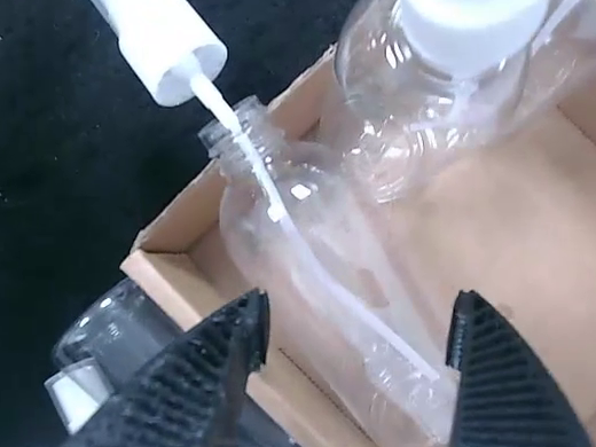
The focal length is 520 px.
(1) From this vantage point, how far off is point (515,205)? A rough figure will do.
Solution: approximately 197 millimetres
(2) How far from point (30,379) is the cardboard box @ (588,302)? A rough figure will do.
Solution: approximately 207 millimetres
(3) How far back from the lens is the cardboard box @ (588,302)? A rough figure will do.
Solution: approximately 194 millimetres
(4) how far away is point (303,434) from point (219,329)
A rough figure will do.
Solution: approximately 47 millimetres
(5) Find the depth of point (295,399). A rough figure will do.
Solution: approximately 150 millimetres
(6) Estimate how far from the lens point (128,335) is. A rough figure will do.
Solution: approximately 183 millimetres
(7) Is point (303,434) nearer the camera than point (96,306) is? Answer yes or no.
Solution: yes
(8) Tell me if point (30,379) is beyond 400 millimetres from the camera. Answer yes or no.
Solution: no
